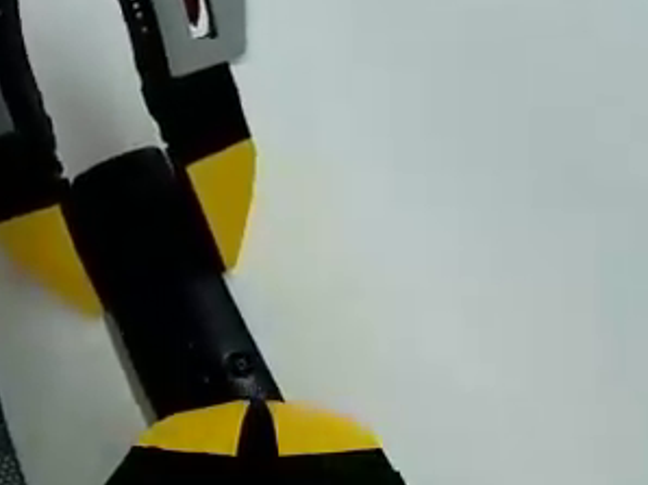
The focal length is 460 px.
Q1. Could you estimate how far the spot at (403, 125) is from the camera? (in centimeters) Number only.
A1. 18.8

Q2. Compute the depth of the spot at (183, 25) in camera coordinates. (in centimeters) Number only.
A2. 9.7

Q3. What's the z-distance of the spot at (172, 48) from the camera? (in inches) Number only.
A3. 3.9

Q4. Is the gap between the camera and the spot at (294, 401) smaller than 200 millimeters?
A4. Yep.

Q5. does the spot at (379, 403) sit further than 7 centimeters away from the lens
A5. Yep.

